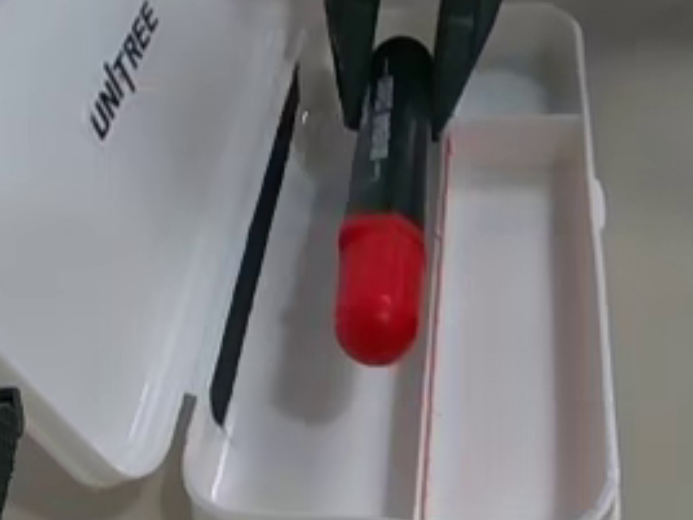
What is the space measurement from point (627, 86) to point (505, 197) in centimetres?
6.1

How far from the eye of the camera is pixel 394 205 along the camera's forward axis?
231 mm

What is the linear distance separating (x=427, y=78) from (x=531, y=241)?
4.9 cm

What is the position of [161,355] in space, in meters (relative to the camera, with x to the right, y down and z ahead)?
(-0.042, 0.022, 0.229)

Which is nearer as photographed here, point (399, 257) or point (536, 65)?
point (399, 257)

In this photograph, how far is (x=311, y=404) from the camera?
0.756ft

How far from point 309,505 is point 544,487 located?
0.049m

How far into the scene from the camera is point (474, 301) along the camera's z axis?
0.248 meters

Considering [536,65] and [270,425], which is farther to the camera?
[536,65]

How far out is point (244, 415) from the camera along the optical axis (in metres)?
0.230

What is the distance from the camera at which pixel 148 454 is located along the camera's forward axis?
0.204 m

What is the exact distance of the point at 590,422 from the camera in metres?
0.212

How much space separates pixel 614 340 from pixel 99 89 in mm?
128

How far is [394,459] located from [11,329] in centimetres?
8.4

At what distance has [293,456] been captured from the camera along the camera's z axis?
0.220 metres

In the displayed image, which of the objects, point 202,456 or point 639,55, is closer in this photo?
point 202,456

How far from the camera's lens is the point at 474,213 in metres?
0.269

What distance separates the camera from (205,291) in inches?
9.83

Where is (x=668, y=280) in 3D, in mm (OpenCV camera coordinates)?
(76, 5, 244)

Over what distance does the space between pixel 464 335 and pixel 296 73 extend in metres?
0.120

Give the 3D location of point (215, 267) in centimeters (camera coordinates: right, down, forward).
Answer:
(-3.3, 0.2, 25.6)
